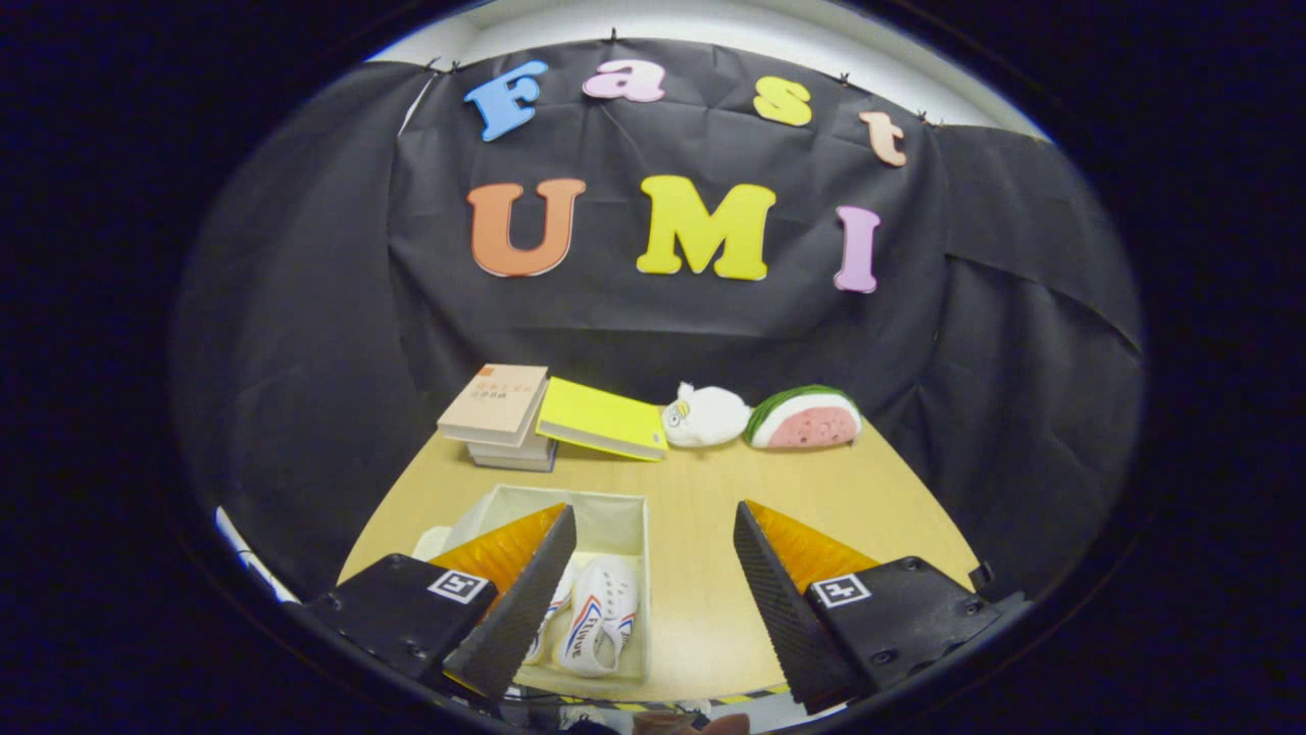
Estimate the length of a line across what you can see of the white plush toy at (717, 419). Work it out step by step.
True span ~ 14.4 cm
Opposite edges: (663, 412), (747, 423)
Span in the image = sqrt((747 - 663)**2 + (423 - 412)**2) = 85 px
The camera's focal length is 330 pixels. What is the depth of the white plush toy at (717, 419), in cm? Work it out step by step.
Distance from the camera = focal length * true span / span in the image = 330 * 14.4 / 85 = 55.9 cm
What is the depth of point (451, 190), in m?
0.599
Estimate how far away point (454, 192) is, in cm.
60.4
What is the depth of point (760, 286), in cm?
78.6
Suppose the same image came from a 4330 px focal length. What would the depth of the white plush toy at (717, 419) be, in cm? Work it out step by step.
Distance from the camera = focal length * true span / span in the image = 4330 * 14.4 / 85 = 733.6 cm
